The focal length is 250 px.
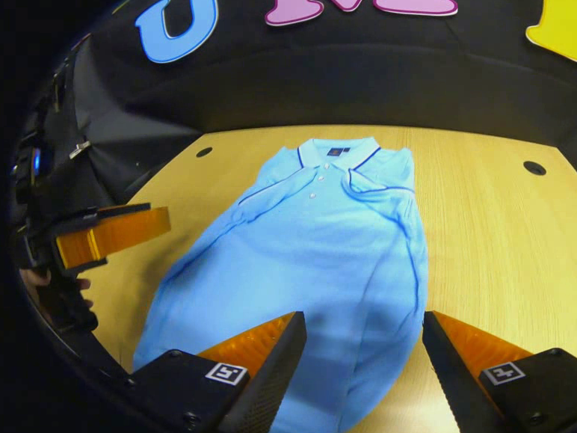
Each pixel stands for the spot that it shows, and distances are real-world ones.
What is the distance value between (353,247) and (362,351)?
0.450 ft

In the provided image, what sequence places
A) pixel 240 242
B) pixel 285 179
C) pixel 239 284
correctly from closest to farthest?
pixel 239 284
pixel 240 242
pixel 285 179

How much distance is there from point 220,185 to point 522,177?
1.894ft

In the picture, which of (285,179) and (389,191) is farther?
(285,179)

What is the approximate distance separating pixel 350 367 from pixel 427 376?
71mm

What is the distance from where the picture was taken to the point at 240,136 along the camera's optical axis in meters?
0.674

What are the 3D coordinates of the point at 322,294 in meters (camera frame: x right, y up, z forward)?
(0.032, -0.094, 0.242)

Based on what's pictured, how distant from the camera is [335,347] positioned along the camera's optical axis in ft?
0.636

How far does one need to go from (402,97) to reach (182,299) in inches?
22.72

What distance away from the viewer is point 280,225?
1.112ft

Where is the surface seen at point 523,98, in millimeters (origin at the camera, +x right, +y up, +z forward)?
(450, 288, 249)

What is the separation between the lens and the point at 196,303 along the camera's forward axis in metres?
0.281

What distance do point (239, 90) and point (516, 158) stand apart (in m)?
0.675

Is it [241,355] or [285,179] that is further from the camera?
[285,179]

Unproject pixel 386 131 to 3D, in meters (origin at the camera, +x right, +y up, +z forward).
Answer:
(0.211, 0.223, 0.480)

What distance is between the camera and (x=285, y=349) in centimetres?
10.4

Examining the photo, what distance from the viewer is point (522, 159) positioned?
0.280 meters

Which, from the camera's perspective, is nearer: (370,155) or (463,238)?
(463,238)

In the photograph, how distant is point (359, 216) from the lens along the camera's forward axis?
30.5 centimetres

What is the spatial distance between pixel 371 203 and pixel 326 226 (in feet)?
0.235

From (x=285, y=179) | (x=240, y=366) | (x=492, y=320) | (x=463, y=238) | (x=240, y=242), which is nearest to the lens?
(x=240, y=366)

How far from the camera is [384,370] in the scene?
0.159 m

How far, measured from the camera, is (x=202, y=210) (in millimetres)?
435
